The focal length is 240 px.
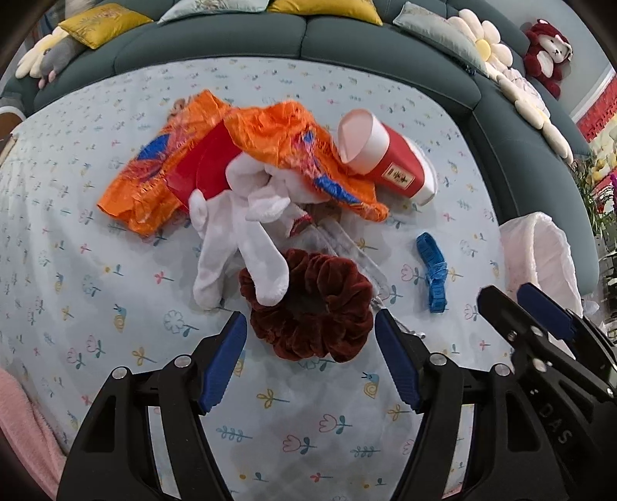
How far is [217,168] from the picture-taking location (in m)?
0.159

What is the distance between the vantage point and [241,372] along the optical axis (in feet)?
0.460

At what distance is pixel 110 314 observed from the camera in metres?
0.133

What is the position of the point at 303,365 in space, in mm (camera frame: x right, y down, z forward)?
(-4, 78, 149)

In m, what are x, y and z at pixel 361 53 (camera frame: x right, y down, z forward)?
(0.165, -0.617, 0.540)

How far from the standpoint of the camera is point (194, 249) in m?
0.167

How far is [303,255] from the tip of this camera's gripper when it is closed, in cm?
3.3

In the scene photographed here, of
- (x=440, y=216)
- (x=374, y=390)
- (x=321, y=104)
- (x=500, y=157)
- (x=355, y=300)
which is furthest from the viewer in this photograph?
(x=500, y=157)

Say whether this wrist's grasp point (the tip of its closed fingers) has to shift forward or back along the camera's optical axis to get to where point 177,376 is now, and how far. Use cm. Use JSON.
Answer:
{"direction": "back", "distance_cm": 6.6}

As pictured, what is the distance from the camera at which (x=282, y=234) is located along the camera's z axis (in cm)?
15.9

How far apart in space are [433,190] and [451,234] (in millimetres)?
55

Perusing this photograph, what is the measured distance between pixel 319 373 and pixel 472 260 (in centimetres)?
18.7

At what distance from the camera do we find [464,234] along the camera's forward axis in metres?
0.215

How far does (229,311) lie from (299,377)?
66 millimetres

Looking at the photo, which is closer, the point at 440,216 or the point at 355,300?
the point at 355,300

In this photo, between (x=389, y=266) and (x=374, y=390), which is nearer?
(x=374, y=390)

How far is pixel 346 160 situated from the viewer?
0.576 feet

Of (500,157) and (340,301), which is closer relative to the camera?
(340,301)

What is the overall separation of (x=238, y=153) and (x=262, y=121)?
1.68 inches

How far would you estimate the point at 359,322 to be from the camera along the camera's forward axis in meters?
0.121

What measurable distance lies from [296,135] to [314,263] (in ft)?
0.244

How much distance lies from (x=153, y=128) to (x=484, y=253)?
0.400 m

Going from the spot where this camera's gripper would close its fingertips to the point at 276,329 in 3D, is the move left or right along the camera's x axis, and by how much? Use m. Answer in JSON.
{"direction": "left", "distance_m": 0.019}

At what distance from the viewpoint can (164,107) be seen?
8.72 inches

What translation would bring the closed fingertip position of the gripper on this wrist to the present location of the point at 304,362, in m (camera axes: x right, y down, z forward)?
(-0.003, 0.042, 0.019)

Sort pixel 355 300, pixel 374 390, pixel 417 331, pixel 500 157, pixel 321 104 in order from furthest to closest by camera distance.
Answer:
pixel 500 157
pixel 321 104
pixel 417 331
pixel 374 390
pixel 355 300

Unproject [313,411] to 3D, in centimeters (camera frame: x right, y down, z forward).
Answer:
(0.3, 11.1, 13.7)
